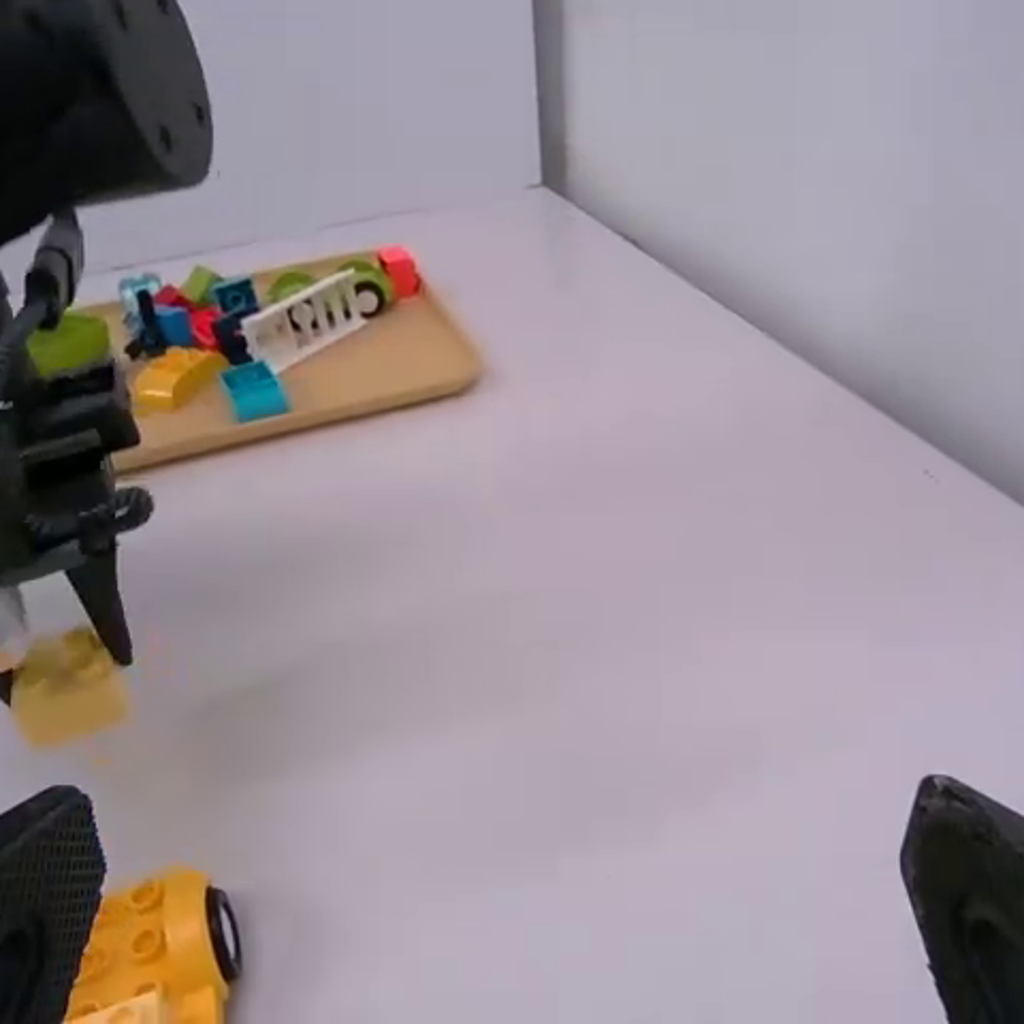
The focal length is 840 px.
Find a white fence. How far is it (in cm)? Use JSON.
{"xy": [304, 321], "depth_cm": 59.0}
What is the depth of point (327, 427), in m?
0.53
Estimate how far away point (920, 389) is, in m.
0.49
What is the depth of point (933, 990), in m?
0.24
